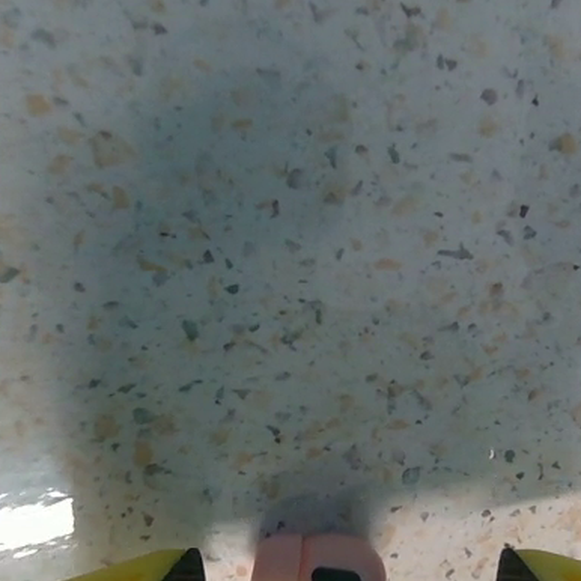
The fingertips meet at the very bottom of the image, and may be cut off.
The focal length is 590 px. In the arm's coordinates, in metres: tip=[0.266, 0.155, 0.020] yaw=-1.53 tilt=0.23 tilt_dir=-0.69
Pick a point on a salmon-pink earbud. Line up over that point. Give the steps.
Salmon-pink earbud: at (324, 580)
Where the gripper would land: (349, 580)
Error right in the image ≈ -0.004 m
Error up in the image ≈ 0.001 m
Image right, in the arm's axes = (cos(yaw), sin(yaw)) = (cos(-1.53), sin(-1.53)) = (0.041, -0.999)
Image up, in the arm's axes = (-sin(yaw), cos(yaw)) = (0.999, 0.041)
Move = error right × image right + error up × image up = -0.004 × (0.041, -0.999) + 0.001 × (0.999, 0.041) = (0.001, 0.004) m
New position = tip + move = (0.266, 0.155) + (0.001, 0.004) = (0.267, 0.159) m
Distance to move = √(0.001² + 0.004²) = 0.004 m
Lined up to begin with (within 0.02 m)? 0.004 < 0.02, so yes
